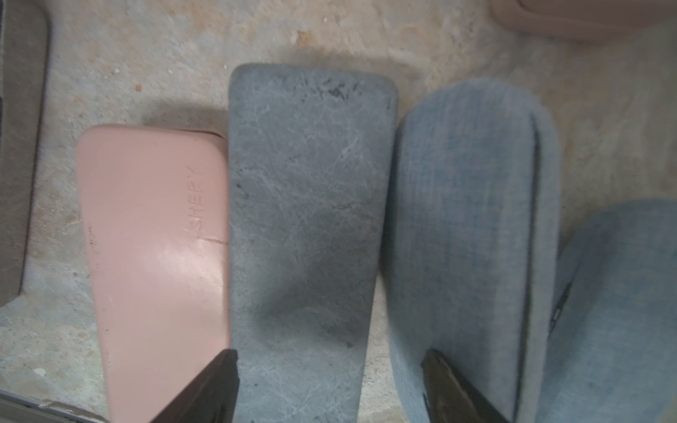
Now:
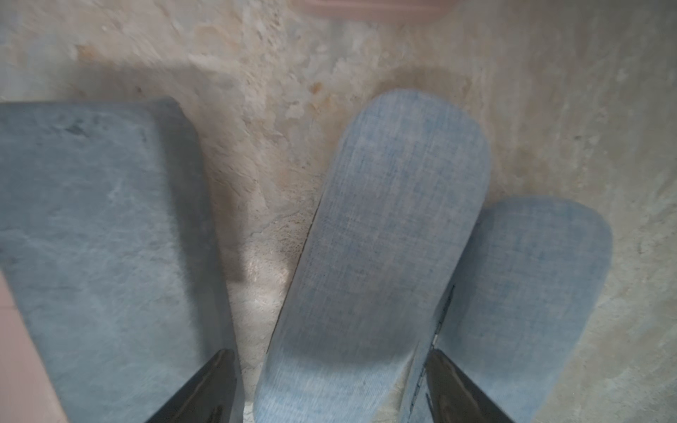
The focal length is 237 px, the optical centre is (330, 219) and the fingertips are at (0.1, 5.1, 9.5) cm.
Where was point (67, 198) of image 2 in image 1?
[307, 148]
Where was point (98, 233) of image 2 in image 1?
[322, 183]
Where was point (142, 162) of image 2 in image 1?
[380, 126]
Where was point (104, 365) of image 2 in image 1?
[284, 305]
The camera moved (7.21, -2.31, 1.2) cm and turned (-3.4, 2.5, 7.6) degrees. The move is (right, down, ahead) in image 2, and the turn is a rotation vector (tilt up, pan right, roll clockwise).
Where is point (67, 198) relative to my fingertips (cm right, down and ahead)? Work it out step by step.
In image 1: (307, 148)
Lens distortion: small
With the camera's turn undone = (307, 148) rotated by (3.4, -2.5, -7.6) degrees = (286, 136)
Shift in x = 286 - 67 = 219 px
Pixels from centre = 286 - 330 = -44 px
Depth = (focal length * move right - pixels from centre * move ahead) / shift = (237 * 7.21 - (-44) * 1.2) / 219 = (1708.77 - (-52.8)) / 219 = 1761.57 / 219 = 8.0 cm
Right of the camera = (x - centre x) * depth / focal length = (67 - 330) * 8.0 / 237 = -8.9 cm
Down from the camera = (y - centre y) * depth / focal length = (198 - 219) * 8.0 / 237 = -0.7 cm
From the fingertips = (right, down, depth) - fingertips = (-8.9, -0.7, 8.0) - (0.1, 5.1, 9.5) = (-9.0, -5.8, -1.5) cm
Would the fingertips close on that exact spot? no
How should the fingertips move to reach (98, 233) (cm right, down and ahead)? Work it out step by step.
In image 1: (322, 183)
Lens distortion: small
With the camera's turn undone = (322, 183) rotated by (3.4, -2.5, -7.6) degrees = (306, 170)
Shift in x = 306 - 98 = 208 px
Pixels from centre = 306 - 330 = -24 px
Depth = (focal length * move right - pixels from centre * move ahead) / shift = (237 * 7.21 - (-24) * 1.2) / 208 = (1708.77 - (-28.8)) / 208 = 1737.57 / 208 = 8.4 cm
Right of the camera = (x - centre x) * depth / focal length = (98 - 330) * 8.4 / 237 = -8.2 cm
Down from the camera = (y - centre y) * depth / focal length = (233 - 219) * 8.4 / 237 = 0.5 cm
From the fingertips = (right, down, depth) - fingertips = (-8.2, 0.5, 8.4) - (0.1, 5.1, 9.5) = (-8.3, -4.6, -1.1) cm
Would the fingertips close on that exact spot? no
